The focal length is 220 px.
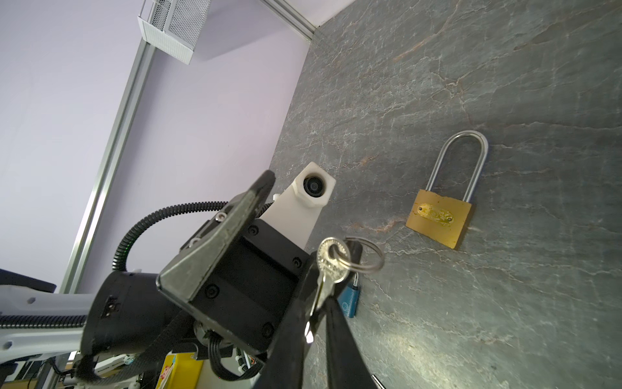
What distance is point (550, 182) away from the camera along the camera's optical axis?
178 mm

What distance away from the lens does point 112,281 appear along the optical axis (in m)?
0.170

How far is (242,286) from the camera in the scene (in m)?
0.141

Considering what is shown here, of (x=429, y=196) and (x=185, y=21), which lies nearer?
(x=429, y=196)

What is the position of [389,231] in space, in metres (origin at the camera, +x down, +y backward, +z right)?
(0.055, -0.287, 0.099)

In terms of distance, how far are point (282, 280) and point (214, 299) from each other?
0.046 meters

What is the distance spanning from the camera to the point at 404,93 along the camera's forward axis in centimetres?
32.9

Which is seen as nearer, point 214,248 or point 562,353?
point 214,248

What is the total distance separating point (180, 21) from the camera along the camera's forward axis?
18.04 inches

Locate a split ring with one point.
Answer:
(364, 254)

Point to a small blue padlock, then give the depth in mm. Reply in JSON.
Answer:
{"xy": [350, 300], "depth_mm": 294}

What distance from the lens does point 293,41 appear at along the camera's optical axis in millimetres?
729

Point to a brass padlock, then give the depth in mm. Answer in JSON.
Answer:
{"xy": [439, 219], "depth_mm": 227}

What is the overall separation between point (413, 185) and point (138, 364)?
1.000 feet

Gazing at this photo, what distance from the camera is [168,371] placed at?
68.9 cm

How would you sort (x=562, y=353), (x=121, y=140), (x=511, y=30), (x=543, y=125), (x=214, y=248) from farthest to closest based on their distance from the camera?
(x=121, y=140), (x=511, y=30), (x=543, y=125), (x=562, y=353), (x=214, y=248)

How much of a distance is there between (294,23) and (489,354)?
84.1cm

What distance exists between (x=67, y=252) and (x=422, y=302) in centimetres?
80.9

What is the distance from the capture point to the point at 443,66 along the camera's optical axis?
0.939 feet

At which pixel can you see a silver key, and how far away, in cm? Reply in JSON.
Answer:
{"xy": [331, 265], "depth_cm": 9.6}

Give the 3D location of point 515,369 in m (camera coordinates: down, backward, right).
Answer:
(0.131, -0.167, 0.154)
